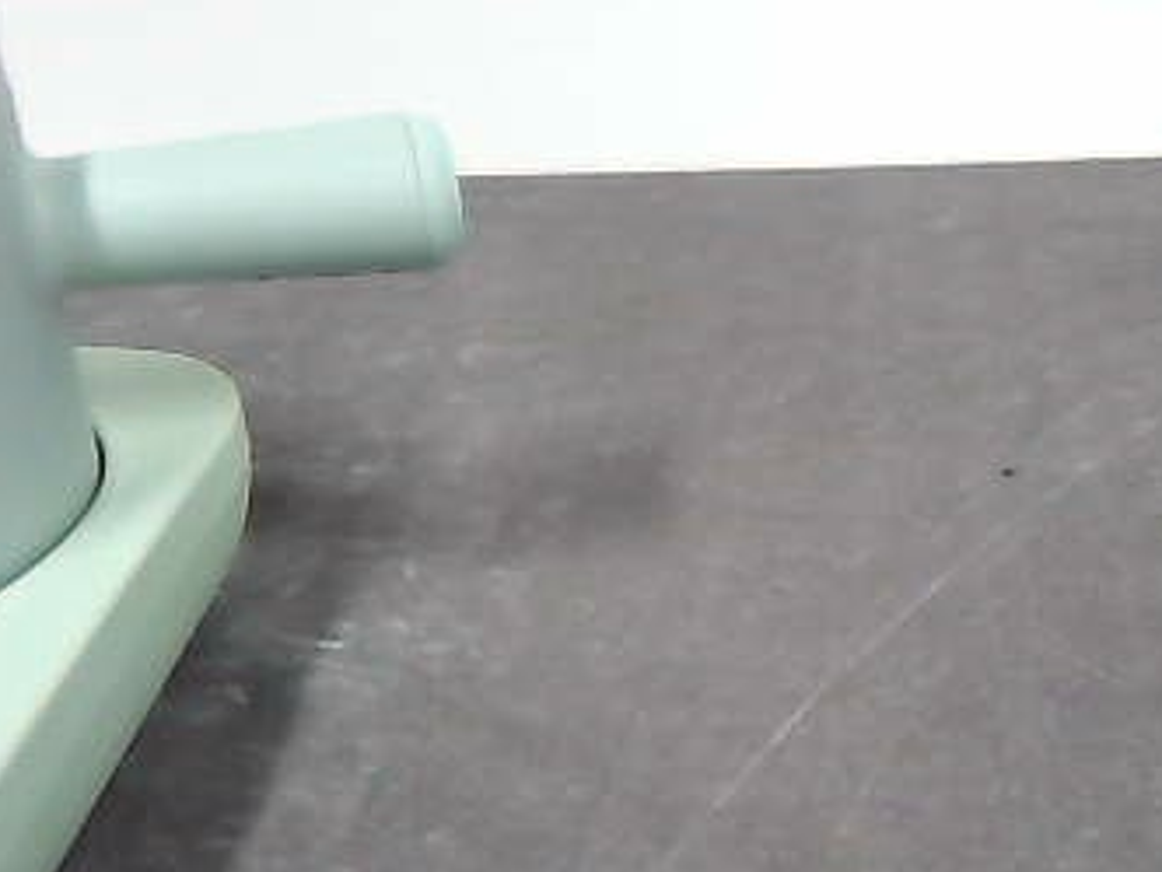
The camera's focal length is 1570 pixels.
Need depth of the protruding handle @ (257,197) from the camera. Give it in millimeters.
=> 316 mm
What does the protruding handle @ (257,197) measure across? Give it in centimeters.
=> 2.8 cm
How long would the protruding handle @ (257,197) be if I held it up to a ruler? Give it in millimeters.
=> 80 mm
